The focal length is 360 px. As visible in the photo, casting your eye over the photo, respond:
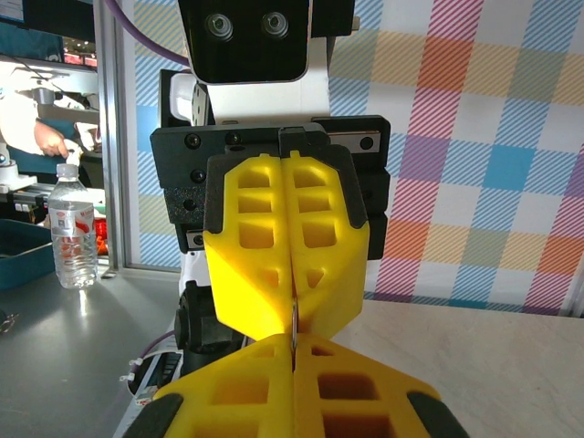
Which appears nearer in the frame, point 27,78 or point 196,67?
point 196,67

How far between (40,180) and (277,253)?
136.7cm

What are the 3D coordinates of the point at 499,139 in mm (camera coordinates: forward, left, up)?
(696, -415, 159)

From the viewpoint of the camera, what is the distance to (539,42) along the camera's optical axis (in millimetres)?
641

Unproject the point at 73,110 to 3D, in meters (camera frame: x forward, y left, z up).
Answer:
(0.785, 0.473, 0.242)

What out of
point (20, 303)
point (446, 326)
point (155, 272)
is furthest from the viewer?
point (155, 272)

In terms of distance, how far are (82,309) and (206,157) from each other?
1.929 feet

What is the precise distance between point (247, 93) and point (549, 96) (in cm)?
75.5

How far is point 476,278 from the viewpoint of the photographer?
0.796 m

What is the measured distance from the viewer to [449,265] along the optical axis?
0.784 m

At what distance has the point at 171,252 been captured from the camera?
0.774m

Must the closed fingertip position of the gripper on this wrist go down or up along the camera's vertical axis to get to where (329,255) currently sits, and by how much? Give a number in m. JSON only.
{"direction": "up", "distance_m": 0.025}

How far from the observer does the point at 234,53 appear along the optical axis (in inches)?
4.80

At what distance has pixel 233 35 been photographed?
11.7 cm

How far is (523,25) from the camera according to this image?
63.2 cm

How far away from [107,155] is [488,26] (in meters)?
0.741

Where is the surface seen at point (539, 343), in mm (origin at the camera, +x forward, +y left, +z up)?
(657, -466, -228)

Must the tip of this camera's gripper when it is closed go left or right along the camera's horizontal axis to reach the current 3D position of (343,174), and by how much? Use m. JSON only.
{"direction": "right", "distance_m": 0.018}

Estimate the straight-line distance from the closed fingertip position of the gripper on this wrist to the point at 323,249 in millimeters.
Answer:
29

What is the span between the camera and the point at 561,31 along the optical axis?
635mm

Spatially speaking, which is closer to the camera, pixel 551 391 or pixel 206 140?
pixel 206 140

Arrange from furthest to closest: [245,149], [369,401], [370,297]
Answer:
1. [370,297]
2. [245,149]
3. [369,401]

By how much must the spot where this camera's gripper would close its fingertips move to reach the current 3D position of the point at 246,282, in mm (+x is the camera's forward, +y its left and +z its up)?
(3, 12, 19)

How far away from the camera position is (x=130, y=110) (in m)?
0.679

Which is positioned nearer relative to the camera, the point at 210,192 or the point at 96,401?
the point at 210,192

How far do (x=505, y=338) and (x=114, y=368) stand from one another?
663 mm

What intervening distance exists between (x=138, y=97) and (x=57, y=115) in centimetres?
27.9
